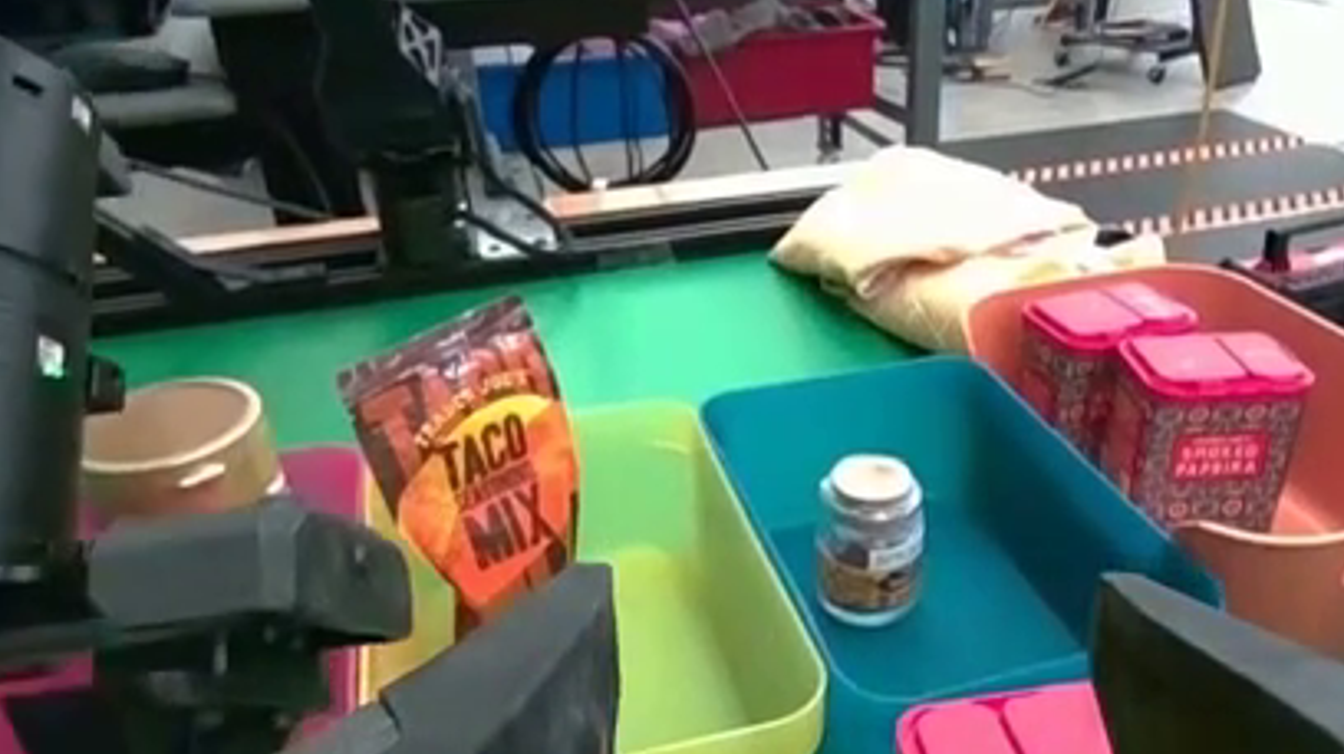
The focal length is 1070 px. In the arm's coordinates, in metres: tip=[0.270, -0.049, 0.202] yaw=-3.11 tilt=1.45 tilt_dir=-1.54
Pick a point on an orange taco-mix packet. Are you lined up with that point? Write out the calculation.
Orange taco-mix packet: pixel (466, 472)
Where the gripper would land if lowered straight down: below the image
Error right in the image ≈ -0.113 m
Error up in the image ≈ 0.222 m
Image right, in the arm's axes = (cos(yaw), sin(yaw)) = (cos(-3.11), sin(-3.11)) = (-1.000, -0.032)
Image up, in the arm's axes = (-sin(yaw), cos(yaw)) = (0.032, -1.000)
Move = error right * image right + error up * image up = -0.113 * (-1.000, -0.032) + 0.222 * (0.032, -1.000) = (0.120, -0.218) m
New position = tip + move = (0.270, -0.049) + (0.120, -0.218) = (0.390, -0.267) m
Distance to move = sqrt(0.120^2 + (-0.218)^2) = 0.249 m
Lined up (within 0.02 m)? 0.249 >= 0.02, so no
